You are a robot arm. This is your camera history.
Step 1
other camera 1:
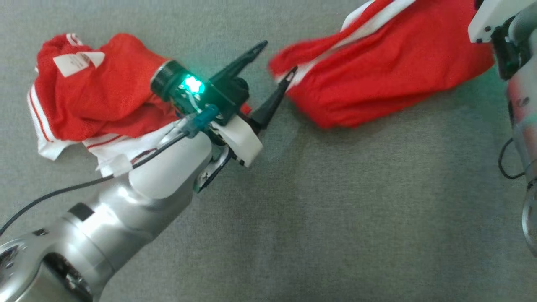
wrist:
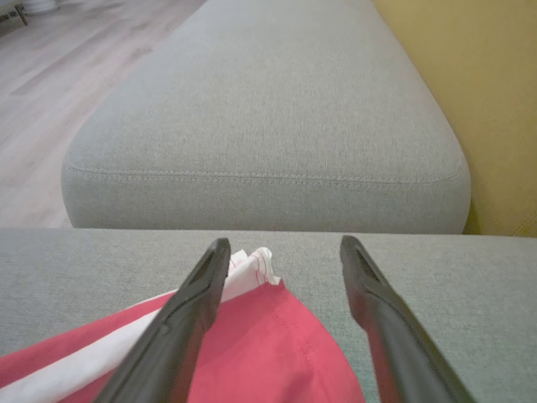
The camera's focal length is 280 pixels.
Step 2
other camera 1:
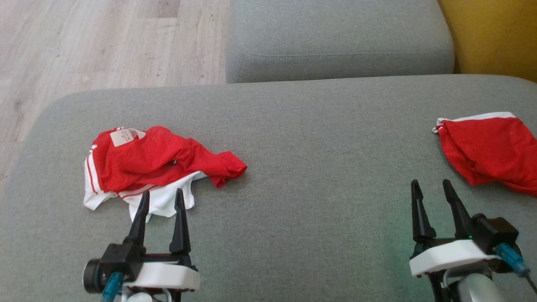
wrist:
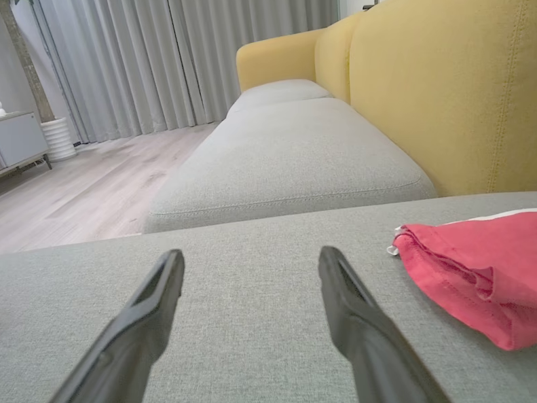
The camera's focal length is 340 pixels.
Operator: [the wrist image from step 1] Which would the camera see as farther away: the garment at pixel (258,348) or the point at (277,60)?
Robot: The point at (277,60).
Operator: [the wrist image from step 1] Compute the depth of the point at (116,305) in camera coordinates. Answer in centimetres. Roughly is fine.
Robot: Approximately 18 cm.
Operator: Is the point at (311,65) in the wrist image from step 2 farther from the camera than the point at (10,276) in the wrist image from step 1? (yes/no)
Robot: Yes.
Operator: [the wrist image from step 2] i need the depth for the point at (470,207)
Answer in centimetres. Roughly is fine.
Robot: Approximately 40 cm.
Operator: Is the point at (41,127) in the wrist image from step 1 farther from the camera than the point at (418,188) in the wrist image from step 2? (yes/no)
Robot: Yes.
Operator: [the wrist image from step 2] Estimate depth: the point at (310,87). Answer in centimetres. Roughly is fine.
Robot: Approximately 203 cm.
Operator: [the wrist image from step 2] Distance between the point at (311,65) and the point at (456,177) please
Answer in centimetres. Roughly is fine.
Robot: Approximately 221 cm.
